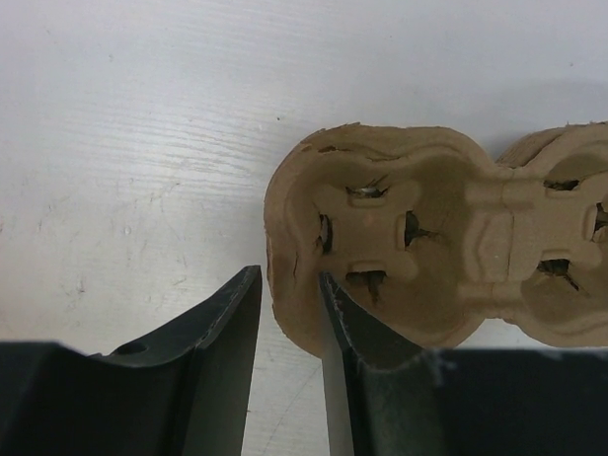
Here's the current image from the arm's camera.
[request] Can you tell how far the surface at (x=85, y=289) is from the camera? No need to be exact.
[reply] About 9 inches from the camera.
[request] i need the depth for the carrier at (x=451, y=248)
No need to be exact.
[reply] Its depth is about 7 inches.
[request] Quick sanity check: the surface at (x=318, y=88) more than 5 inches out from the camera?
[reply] yes
